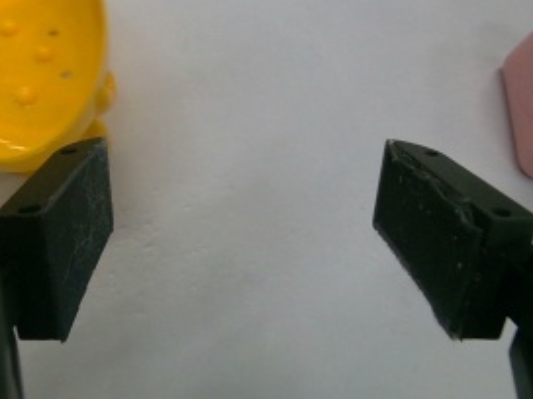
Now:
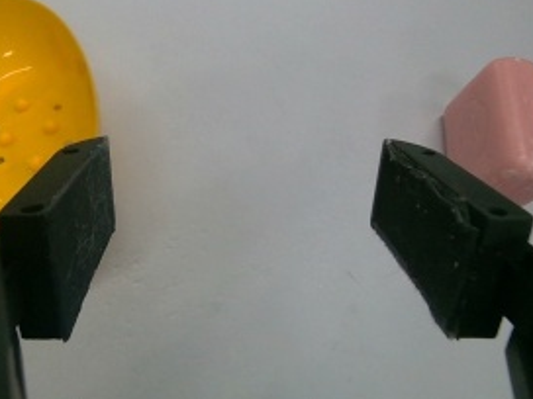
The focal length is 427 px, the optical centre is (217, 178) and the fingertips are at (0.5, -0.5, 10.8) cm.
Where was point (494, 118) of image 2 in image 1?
out of view
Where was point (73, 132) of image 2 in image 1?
[73, 61]
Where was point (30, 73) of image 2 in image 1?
out of view
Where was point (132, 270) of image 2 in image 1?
[143, 232]
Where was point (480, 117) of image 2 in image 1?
out of view
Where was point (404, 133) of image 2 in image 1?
[457, 87]
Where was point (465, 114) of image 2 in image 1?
out of view
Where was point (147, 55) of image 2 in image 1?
out of view
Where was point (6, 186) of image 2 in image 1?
out of view
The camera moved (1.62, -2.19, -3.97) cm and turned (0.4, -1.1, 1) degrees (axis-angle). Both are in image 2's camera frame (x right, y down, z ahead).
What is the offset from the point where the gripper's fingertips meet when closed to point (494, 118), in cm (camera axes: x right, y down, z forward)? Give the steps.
Same point in image 1: out of view, so can't triangulate
Depth by eye ≈ 21.2 cm
Right of the camera = (x - centre x) × depth / focal length = (494 - 217) × 21.2 / 427 = 13.8 cm
Down from the camera = (y - centre y) × depth / focal length = (118 - 178) × 21.2 / 427 = -3.0 cm
Offset = (right, down, depth) - fingertips = (13.8, -3.0, 21.2) - (0.5, -0.5, 10.8) = (13.3, -2.5, 10.4) cm
Between the fingers? no
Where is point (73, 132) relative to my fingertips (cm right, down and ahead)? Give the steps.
Same point in image 1: (73, 61)
Lens distortion: small
With the camera's turn undone = (73, 61) rotated by (-0.4, 1.1, -1) degrees = (80, 67)
Shift in y = 67 - 132 = -65 px
Pixels from centre = 67 - 178 = -111 px
Depth = (focal length × move down - pixels from centre × move ahead) / shift = (427 × (-2.19) - (-111) × (-3.97)) / (-65) = (-935.13 - 440.67) / (-65) = -1375.8 / (-65) = 21.2 cm
Right of the camera = (x - centre x) × depth / focal length = (73 - 217) × 21.2 / 427 = -7.1 cm
Down from the camera = (y - centre y) × depth / focal length = (132 - 178) × 21.2 / 427 = -2.3 cm
Offset = (right, down, depth) - fingertips = (-7.1, -2.3, 21.2) - (0.5, -0.5, 10.8) = (-7.6, -1.8, 10.4) cm
Between the fingers? no
